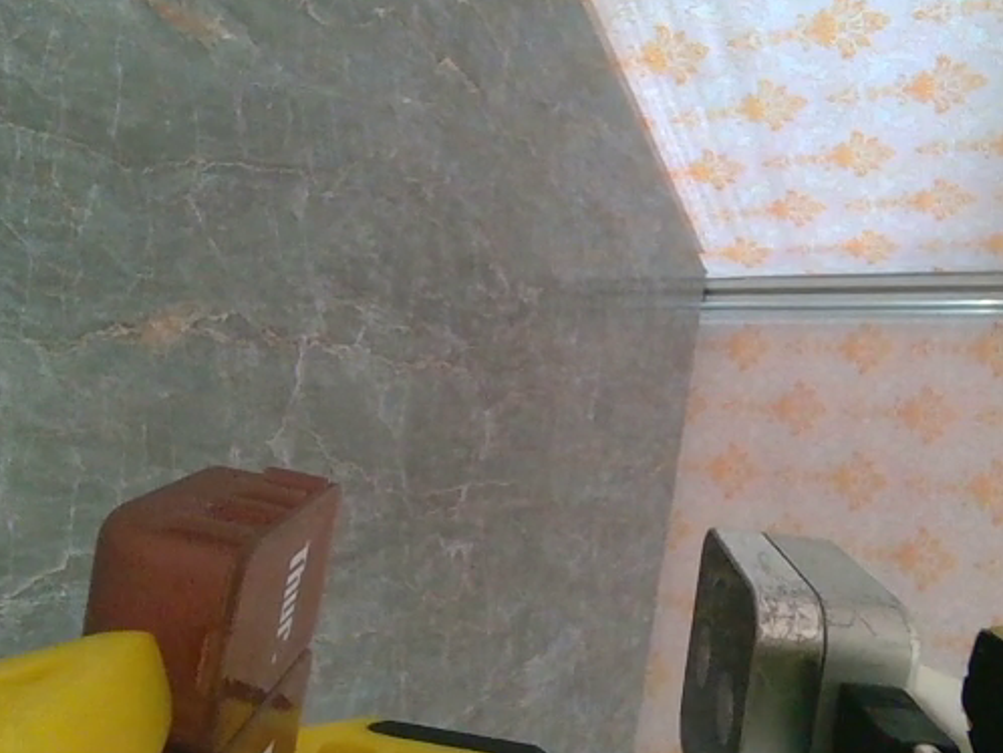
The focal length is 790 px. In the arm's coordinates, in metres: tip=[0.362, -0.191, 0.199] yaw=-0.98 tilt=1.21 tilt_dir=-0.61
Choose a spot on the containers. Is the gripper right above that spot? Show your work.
Containers: at (212, 580)
Going straight down, the gripper lands at: (287, 618)
Error right in the picture ≈ -0.017 m
Error up in the picture ≈ 0.013 m
Picture right, in the arm's axes = (cos(yaw), sin(yaw)) = (cos(-0.98), sin(-0.98)) = (0.557, -0.830)
Picture up, in the arm's axes = (-sin(yaw), cos(yaw)) = (0.830, 0.557)
Move = error right × picture right + error up × picture up = -0.017 × (0.557, -0.830) + 0.013 × (0.830, 0.557) = (0.001, 0.021) m
Target = tip + move = (0.362, -0.191) + (0.001, 0.021) = (0.363, -0.170) m
Distance to move = √(0.001² + 0.021²) = 0.021 m
Lined up (within 0.02 m)? 0.021 ≥ 0.02, so no
